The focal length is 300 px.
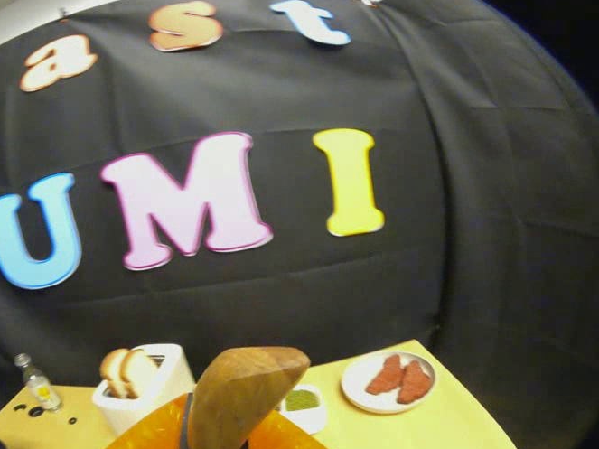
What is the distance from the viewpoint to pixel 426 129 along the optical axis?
0.92 m

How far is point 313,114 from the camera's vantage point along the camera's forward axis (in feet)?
2.54

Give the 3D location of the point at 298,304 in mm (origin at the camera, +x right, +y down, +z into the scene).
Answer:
(4, 236, 748)

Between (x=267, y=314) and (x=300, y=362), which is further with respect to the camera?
(x=267, y=314)

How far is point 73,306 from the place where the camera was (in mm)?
553

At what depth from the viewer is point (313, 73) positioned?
78.7cm

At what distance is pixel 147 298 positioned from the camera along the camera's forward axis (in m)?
0.62

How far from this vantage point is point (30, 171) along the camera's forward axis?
0.50 meters

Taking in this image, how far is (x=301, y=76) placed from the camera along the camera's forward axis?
2.533ft

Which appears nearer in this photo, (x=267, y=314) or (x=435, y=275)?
(x=267, y=314)

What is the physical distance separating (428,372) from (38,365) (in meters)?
1.05

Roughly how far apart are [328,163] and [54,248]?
0.77m

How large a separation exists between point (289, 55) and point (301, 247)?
666mm

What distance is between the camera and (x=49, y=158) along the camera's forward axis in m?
0.53

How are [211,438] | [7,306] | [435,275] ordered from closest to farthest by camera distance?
1. [211,438]
2. [7,306]
3. [435,275]

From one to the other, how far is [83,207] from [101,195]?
59 millimetres

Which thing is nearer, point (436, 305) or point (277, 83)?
point (277, 83)

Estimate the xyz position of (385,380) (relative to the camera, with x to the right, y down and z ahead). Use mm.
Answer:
(208, 350, 513)

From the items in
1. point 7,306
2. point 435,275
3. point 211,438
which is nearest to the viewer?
point 211,438

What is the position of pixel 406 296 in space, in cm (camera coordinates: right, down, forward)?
(35.6, 24.0, 86.6)

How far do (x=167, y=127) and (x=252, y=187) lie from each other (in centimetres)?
27.6

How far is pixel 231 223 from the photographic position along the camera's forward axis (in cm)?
69.1

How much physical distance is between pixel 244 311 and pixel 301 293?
0.525 ft
